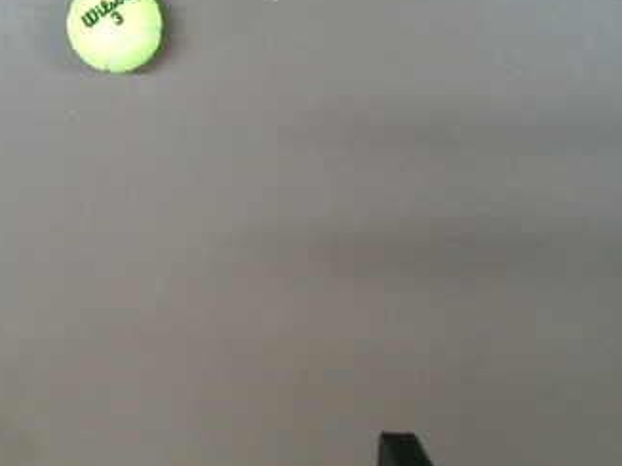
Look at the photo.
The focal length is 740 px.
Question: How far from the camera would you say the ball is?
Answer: About 49.6 cm.

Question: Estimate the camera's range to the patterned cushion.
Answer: This photo doesn't show any patterned cushion.

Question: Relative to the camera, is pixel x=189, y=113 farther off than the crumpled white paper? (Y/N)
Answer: I can't tell, because I don't see any crumpled white paper.

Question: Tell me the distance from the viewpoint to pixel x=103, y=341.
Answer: About 61.3 cm from the camera.

